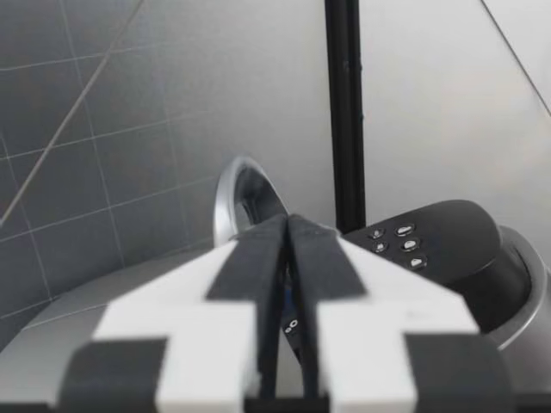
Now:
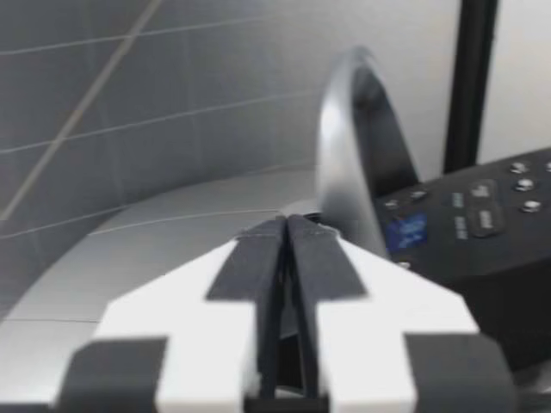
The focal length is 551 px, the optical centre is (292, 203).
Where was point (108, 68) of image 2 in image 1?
[29, 178]
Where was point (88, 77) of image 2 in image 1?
[11, 188]
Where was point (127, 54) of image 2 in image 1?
[46, 165]
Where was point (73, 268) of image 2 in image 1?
[13, 359]
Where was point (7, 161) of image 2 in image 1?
out of view
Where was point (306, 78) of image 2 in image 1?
[205, 168]
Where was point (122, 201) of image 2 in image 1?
[49, 294]
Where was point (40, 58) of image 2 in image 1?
out of view
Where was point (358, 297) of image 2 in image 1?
on the gripper
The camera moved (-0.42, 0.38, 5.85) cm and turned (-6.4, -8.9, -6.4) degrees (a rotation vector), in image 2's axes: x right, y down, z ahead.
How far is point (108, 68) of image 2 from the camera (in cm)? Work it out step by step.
Same point in image 1: (29, 178)
Lens distortion: small
Without the rotation = (29, 178) rotated by (6.4, 8.9, 6.4) degrees = (132, 96)
Disparity in y = 96 - 68 = 28 px
Pixels from centre = 96 - 203 = -107 px
Depth = (focal length · move down - pixels from centre · move ahead) / disparity = (551 · 0.38 - (-107) · 5.85) / 28 = (209.38 - (-625.95)) / 28 = 835.33 / 28 = 29.8 cm
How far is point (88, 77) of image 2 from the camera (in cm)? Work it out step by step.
Same point in image 1: (11, 188)
Lens distortion: small
Without the rotation = (11, 188) rotated by (6.4, 8.9, 6.4) degrees = (115, 104)
Disparity in x = 115 - 88 = 27 px
Pixels from centre = 115 - 292 = -177 px
Depth = (focal length · move right - pixels from centre · move ahead) / disparity = (551 · (-0.42) - (-177) · 5.85) / 27 = (-231.42 - (-1035.45)) / 27 = 804.03 / 27 = 29.8 cm
